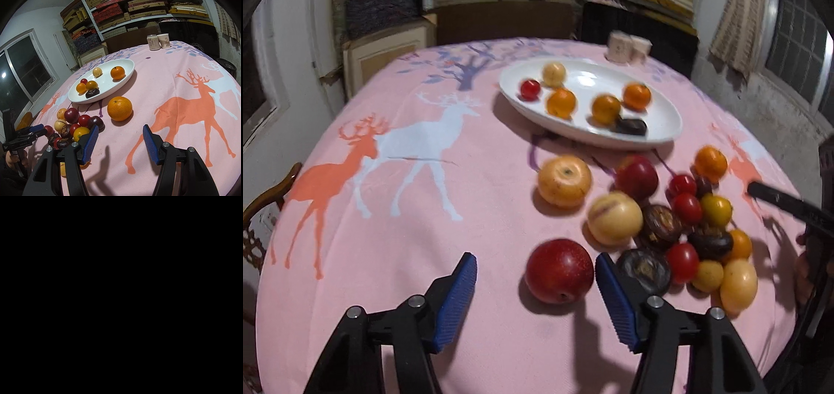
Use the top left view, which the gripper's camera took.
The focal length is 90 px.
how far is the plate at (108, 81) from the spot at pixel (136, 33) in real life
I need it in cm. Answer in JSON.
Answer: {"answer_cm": 122.3}
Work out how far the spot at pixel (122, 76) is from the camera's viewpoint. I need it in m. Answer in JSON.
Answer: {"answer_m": 0.276}
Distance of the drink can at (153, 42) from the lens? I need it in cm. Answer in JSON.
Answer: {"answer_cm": 40.3}
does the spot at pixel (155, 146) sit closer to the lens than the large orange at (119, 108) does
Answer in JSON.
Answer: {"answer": true}
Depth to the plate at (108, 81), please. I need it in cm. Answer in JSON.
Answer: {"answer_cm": 30.4}
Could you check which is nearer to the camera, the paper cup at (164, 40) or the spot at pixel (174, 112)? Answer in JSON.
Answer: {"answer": "spot at pixel (174, 112)"}
